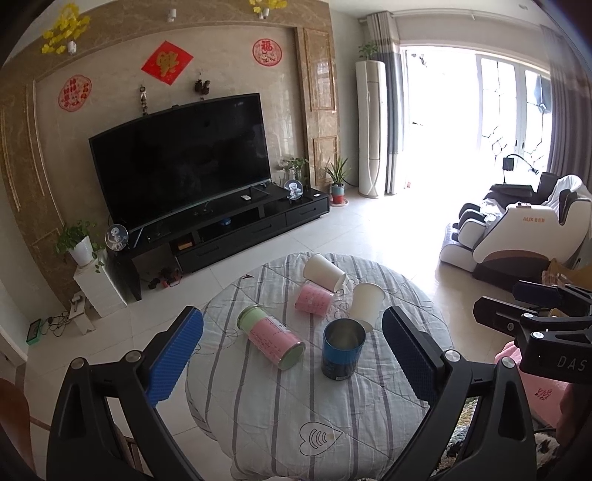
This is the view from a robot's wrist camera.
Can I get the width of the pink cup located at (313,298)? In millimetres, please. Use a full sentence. For the pink cup located at (313,298), the width is 71 mm.
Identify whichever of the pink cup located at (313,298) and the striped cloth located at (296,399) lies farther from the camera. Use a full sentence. Of the pink cup located at (313,298) and the striped cloth located at (296,399), the one sitting further away is the pink cup.
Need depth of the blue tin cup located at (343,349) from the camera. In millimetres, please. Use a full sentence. In this image, the depth of the blue tin cup located at (343,349) is roughly 333 mm.
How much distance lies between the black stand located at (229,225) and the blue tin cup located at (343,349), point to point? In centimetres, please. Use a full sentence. A string stretched from the black stand located at (229,225) to the blue tin cup located at (343,349) would measure 171 cm.
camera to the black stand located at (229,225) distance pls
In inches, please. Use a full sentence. Measured from the camera, the black stand located at (229,225) is 75 in away.
